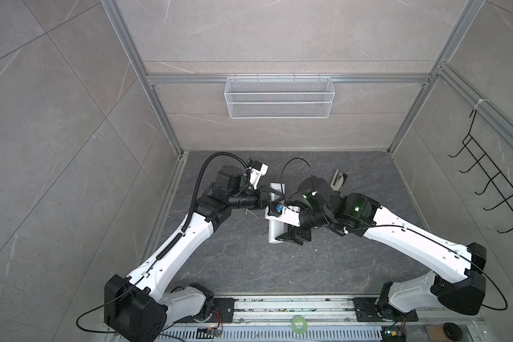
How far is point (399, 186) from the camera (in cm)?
108.7
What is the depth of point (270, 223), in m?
0.681
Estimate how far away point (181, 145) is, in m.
1.247
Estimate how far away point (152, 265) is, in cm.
42.7
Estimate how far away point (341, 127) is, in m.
1.157
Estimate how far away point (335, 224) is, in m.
0.497
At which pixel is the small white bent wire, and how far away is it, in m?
(246, 212), 0.988 m
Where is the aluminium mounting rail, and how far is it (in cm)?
(267, 312), 76.0 cm
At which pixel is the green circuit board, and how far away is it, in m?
(388, 334), 0.723 m
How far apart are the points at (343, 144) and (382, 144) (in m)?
0.221
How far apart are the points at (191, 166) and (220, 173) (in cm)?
67.5
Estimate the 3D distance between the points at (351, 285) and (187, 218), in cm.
63.5
